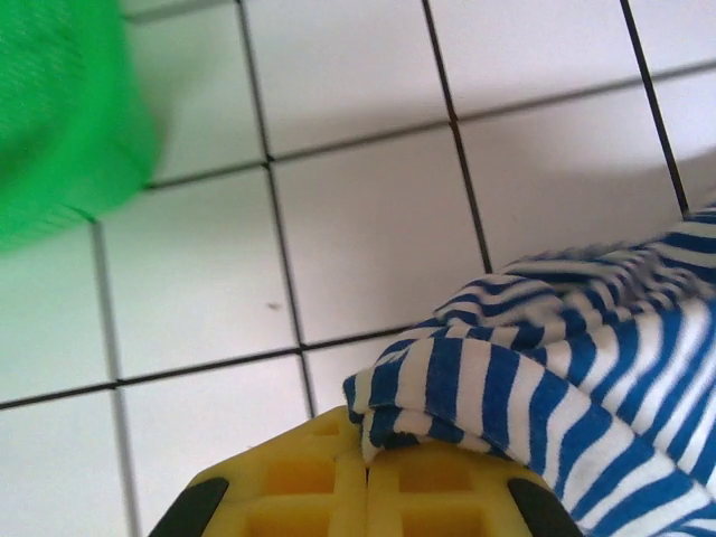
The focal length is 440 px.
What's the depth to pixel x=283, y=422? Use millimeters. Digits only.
220

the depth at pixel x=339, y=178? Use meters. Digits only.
0.231

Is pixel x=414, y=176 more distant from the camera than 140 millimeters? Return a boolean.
true

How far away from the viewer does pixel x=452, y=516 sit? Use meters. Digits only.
0.058

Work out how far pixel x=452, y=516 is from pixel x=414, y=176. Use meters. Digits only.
0.189

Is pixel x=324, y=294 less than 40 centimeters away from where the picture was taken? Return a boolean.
true

